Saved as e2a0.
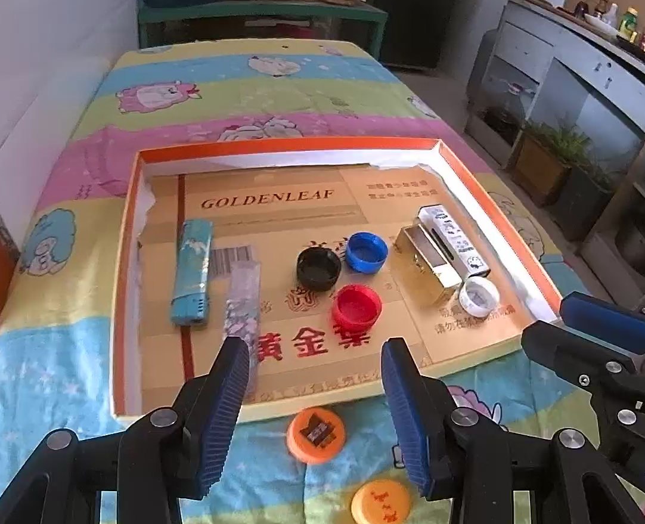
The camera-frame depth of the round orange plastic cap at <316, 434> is 17.7 centimeters.
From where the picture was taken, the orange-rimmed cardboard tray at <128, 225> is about 23.1 centimeters away.
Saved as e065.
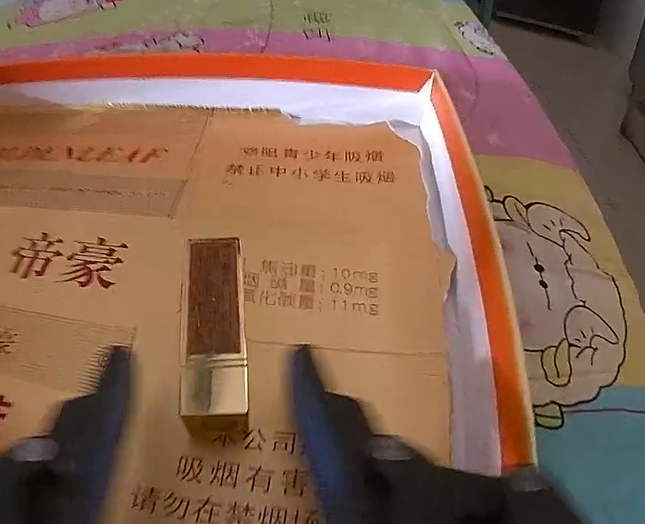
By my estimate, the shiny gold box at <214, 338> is 12.8 centimeters from the camera.
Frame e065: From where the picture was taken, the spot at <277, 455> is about 12.8 centimeters away.
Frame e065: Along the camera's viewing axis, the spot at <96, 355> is 13.9 centimeters out.
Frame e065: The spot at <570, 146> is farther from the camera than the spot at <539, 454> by 109.0 centimeters.
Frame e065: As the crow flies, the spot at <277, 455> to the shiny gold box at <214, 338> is 3.9 centimeters.
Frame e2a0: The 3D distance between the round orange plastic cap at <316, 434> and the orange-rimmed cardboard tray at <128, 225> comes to 18.4 centimeters.
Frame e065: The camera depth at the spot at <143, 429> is 12.6 centimeters.
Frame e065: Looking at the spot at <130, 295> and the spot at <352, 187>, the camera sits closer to the spot at <130, 295>.
